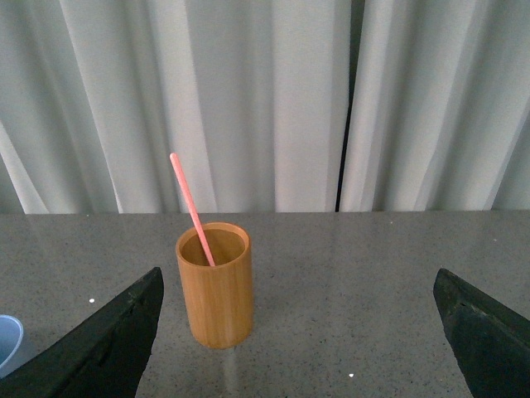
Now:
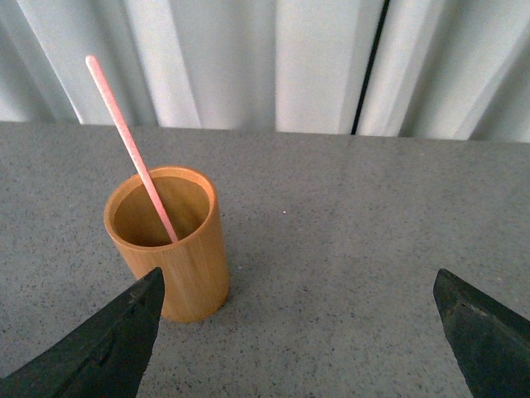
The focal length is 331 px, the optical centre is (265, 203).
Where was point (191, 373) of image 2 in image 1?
[230, 384]
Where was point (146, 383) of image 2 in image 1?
[195, 393]
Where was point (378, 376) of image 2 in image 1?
[378, 376]
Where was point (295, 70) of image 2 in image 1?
[289, 166]
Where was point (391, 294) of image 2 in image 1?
[380, 319]
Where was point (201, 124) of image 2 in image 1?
[217, 210]
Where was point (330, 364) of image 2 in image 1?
[339, 370]
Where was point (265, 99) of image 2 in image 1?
[267, 189]
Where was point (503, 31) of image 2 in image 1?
[428, 134]
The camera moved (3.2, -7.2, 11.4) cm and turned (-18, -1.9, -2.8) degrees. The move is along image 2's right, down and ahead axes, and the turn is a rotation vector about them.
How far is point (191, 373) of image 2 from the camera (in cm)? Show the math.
Same point in image 1: (230, 384)
Lens distortion: small
Without the rotation = (230, 384) rotated by (18, 1.9, 2.8) degrees = (239, 264)
Disparity in y = 264 - 373 = -109 px
Pixels from centre = 264 - 203 = 61 px
Depth = (focal length * move down - pixels from centre * move ahead) / disparity = (331 * (-7.2) - 61 * 11.4) / (-109) = (-2383.2 - 695.4) / (-109) = -3078.6 / (-109) = 28.2 cm
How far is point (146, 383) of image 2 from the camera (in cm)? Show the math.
Same point in image 1: (195, 393)
Lens distortion: small
Without the rotation = (195, 393) rotated by (18, 1.9, 2.8) degrees = (208, 269)
Disparity in y = 269 - 383 = -114 px
Pixels from centre = 269 - 203 = 66 px
Depth = (focal length * move down - pixels from centre * move ahead) / disparity = (331 * (-7.2) - 66 * 11.4) / (-114) = (-2383.2 - 752.4) / (-114) = -3135.6 / (-114) = 27.5 cm
